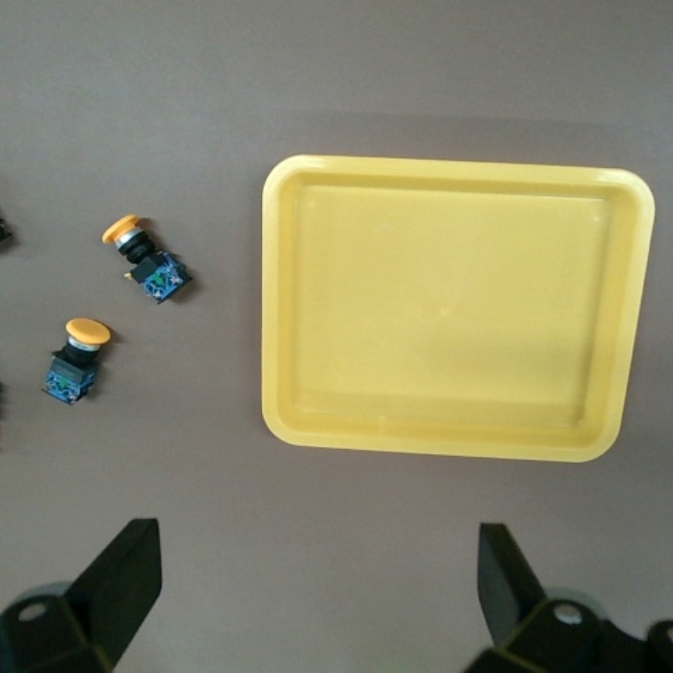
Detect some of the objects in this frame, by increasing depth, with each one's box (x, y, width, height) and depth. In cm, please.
1. small toy figure: [102, 215, 89, 89], 48.8 cm
2. yellow plastic tray: [262, 156, 393, 305], 50.7 cm
3. small toy figure: [43, 318, 68, 86], 50.9 cm

